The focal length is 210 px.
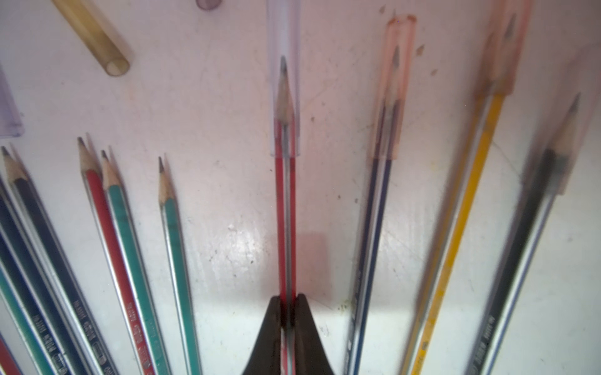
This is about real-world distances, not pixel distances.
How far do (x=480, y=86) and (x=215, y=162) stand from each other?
0.371ft

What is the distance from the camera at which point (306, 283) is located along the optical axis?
109mm

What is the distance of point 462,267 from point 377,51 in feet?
0.320

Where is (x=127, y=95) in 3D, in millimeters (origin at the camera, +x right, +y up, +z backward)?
(-75, 40, -96)

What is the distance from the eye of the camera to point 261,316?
0.116m

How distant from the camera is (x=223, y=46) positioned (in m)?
0.088

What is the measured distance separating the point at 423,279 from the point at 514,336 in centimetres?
5.2

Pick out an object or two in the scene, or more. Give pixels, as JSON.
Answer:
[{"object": "red-striped pencil", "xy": [285, 211]}]

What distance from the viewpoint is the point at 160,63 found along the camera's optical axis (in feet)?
0.302

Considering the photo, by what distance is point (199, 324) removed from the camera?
0.122 m

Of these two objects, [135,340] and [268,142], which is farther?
[135,340]

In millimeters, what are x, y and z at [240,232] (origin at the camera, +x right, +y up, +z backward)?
(-25, -21, -106)

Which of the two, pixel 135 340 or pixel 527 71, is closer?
pixel 527 71

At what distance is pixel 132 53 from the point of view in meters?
0.092

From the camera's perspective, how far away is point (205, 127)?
9.6cm

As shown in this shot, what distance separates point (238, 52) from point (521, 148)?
0.396 feet

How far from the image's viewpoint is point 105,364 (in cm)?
13.5

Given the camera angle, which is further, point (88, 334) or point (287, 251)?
point (88, 334)
